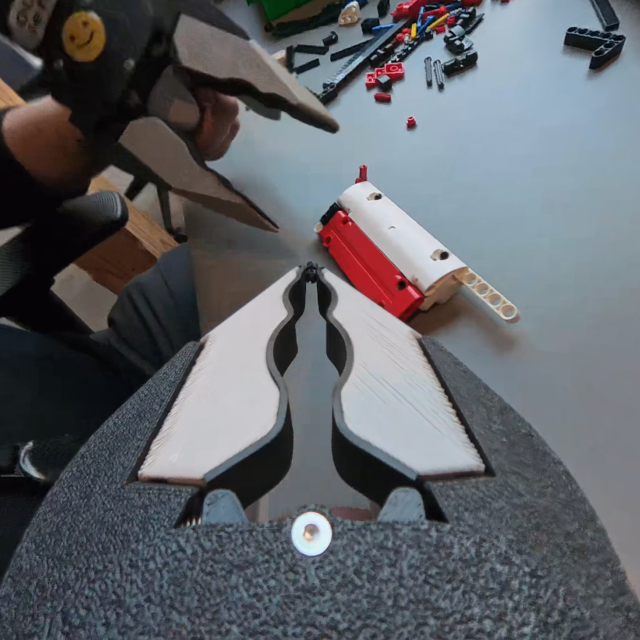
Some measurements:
which is deeper the surface at (140, 187) or the pale perforated beam at (488, 297)
the surface at (140, 187)
Who's farther from the camera here, the surface at (630, 94) or the surface at (370, 109)?
It's the surface at (370, 109).
distance camera the surface at (267, 312)
A rough figure will do.
Depth: 11 cm.
How far from the camera would you say the surface at (220, 154) is? A rough figure will do.
Depth: 27 cm.
i need the depth for the surface at (451, 214)
A rough figure will do.
The depth is 21 cm.
How far does the camera sit from the surface at (447, 72)? A rough figure will do.
27 cm from the camera.
